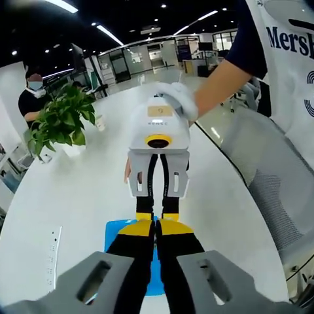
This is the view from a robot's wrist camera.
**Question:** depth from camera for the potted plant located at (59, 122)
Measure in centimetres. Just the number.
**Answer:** 43.1

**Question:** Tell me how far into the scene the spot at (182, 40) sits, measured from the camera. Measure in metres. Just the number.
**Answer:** 4.299

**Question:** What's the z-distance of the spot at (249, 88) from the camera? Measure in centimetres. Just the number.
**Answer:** 163.5

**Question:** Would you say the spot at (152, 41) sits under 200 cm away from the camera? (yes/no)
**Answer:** No.

